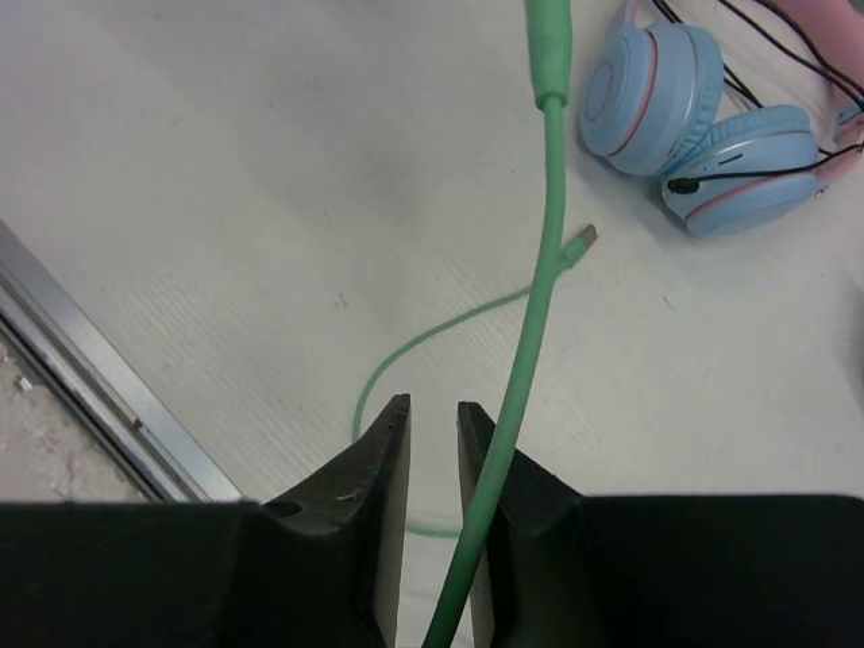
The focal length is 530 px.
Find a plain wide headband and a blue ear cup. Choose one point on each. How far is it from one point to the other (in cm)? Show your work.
Plain wide headband: pixel (832, 23), depth ≈ 35.0 cm
Blue ear cup: pixel (655, 88), depth ≈ 27.3 cm
Difference across the image ≈ 16.9 cm
Depth difference = 35.0 − 27.3 = 7.7 cm
Straight-line distance = √(difference across the image² + depth difference²) = √(16.9² + 7.7²) = 18.6 cm
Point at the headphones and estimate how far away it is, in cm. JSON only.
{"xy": [733, 174], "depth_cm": 27.0}
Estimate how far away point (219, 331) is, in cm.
30.9
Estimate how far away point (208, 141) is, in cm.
31.8
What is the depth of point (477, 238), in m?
0.330
